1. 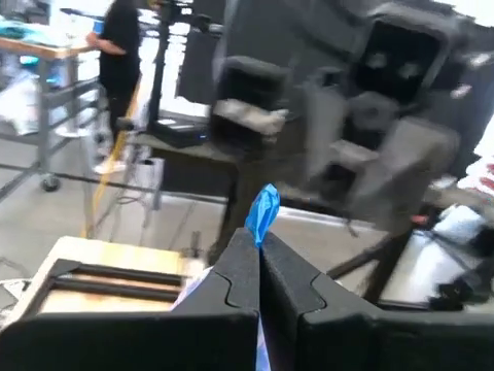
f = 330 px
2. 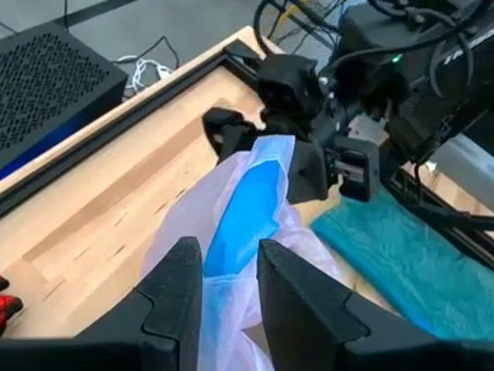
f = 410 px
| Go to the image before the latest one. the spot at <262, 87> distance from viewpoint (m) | 0.21 |
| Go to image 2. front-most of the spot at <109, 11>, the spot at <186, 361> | spot at <186, 361> |
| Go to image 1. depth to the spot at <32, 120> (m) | 2.42 |
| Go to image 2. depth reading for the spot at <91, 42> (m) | 1.88 |
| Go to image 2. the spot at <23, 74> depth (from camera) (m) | 0.85 |
